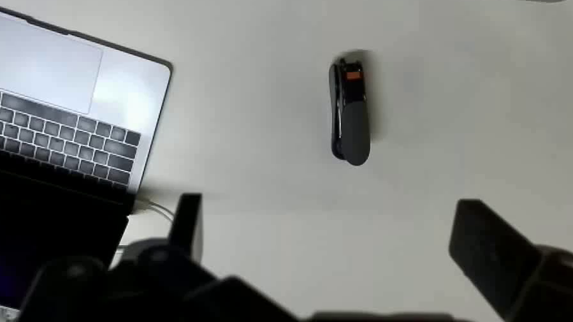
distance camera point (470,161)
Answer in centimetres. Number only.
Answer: 67.2
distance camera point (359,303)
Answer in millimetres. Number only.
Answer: 724
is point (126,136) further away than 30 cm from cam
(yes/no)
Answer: Yes.
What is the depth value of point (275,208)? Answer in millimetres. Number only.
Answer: 654
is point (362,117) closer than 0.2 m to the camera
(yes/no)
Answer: No.
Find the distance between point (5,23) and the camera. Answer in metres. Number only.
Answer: 0.523
